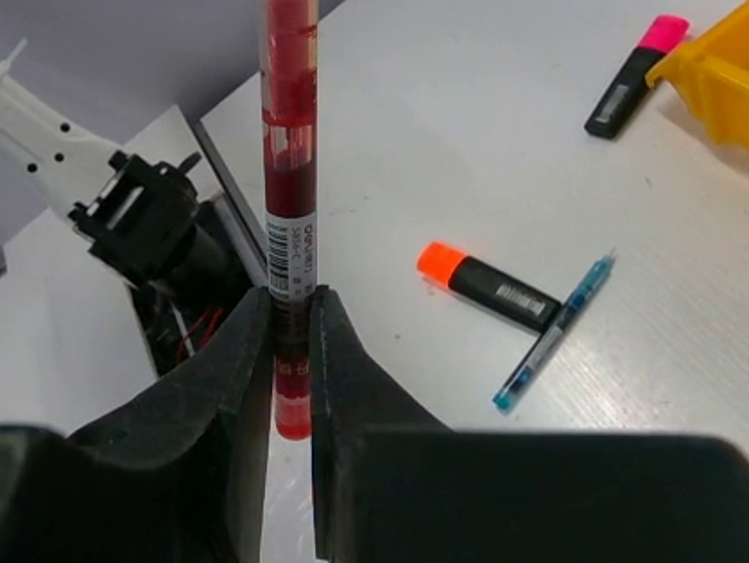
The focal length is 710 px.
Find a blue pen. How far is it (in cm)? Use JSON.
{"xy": [542, 350], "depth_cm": 42.0}
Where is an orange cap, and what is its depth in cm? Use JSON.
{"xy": [438, 264], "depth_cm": 48.5}
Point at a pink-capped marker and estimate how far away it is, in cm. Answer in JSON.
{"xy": [613, 117], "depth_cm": 48.4}
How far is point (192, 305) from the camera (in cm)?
58.4
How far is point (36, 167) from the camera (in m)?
0.481
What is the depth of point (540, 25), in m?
0.593
